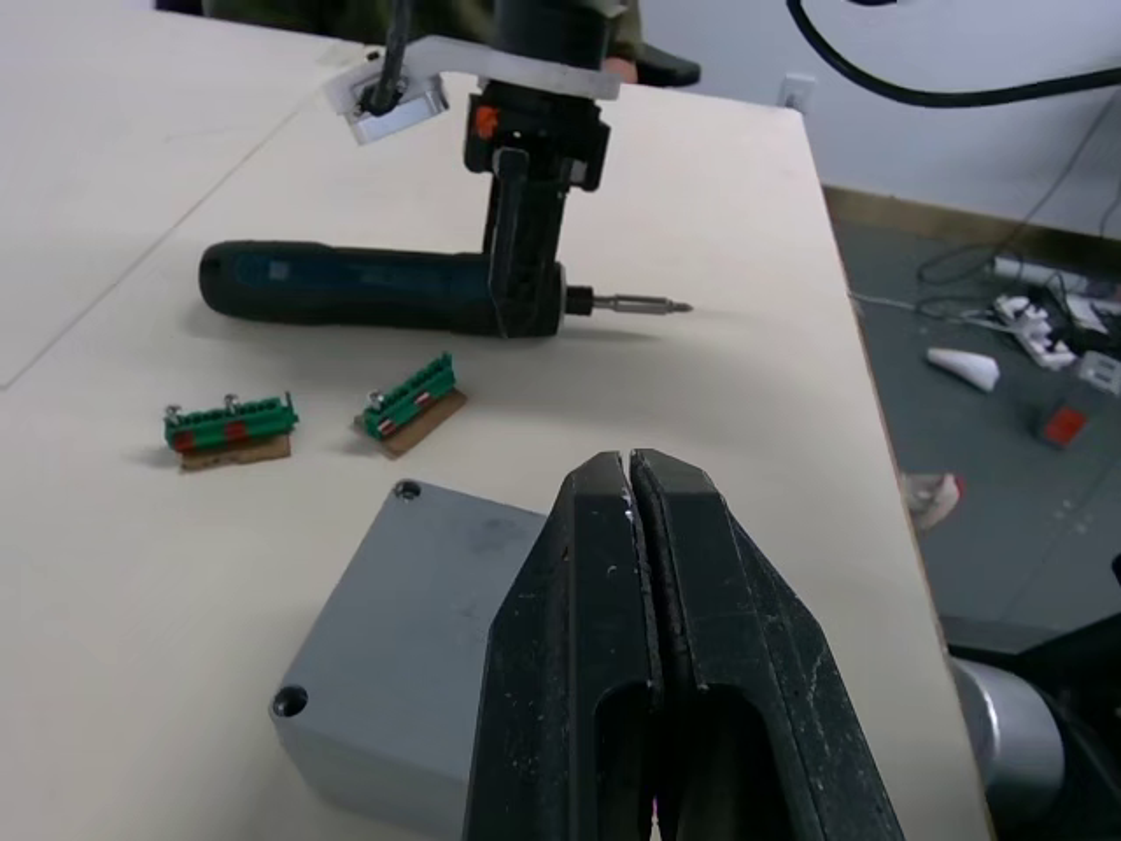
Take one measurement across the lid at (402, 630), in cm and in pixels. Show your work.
Physical size ~ 9.0 cm
Endpoints: (355, 810), (440, 488)
Size in pixels = sqrt((440 - 355)**2 + (810 - 488)**2) = 333 px
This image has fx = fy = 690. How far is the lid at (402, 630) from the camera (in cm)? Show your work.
Distance = focal length * physical size / size in pixels = 690 * 9.0 / 333 = 18.6 cm
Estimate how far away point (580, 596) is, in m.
0.063
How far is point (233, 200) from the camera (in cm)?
40.8
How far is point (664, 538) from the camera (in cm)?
7.1
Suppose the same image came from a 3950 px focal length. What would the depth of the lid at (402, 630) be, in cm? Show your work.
Distance = focal length * physical size / size in pixels = 3950 * 9.0 / 333 = 106.8 cm
